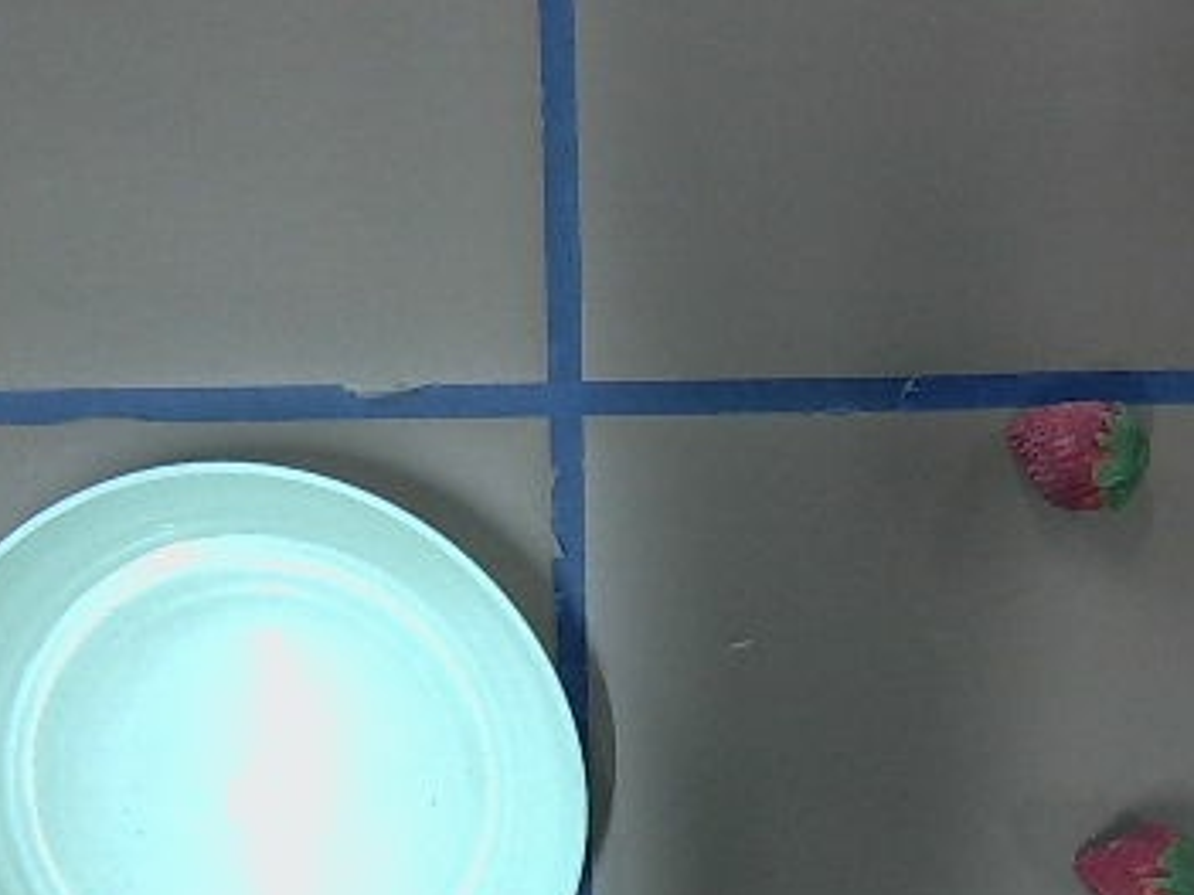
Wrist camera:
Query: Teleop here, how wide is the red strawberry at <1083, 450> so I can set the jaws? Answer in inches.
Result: Best guess: 1.4 in.
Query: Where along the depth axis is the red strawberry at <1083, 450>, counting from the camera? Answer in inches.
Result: About 17.1 in.
